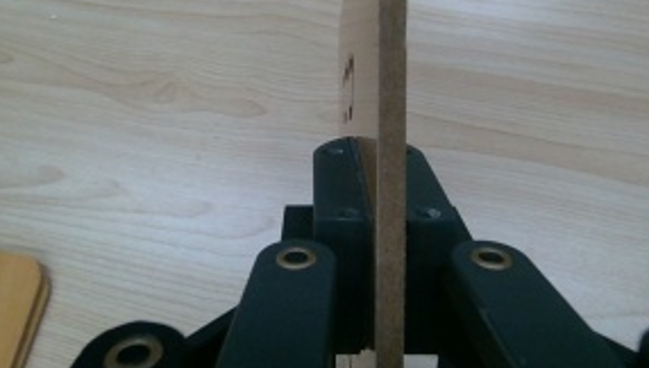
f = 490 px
Input: please estimate depth for the surface at x=66, y=26
In mm, please.
Output: 295mm
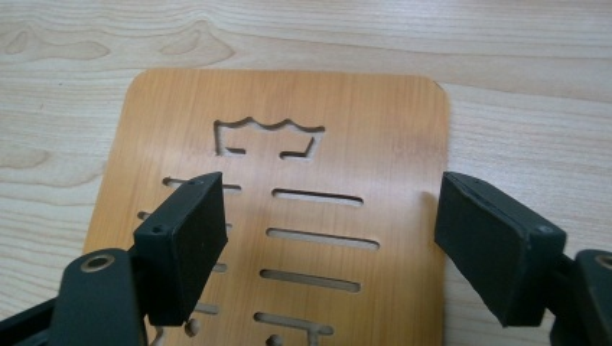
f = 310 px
Input: please estimate depth for the surface at x=191, y=263
In mm, please.
Output: 72mm
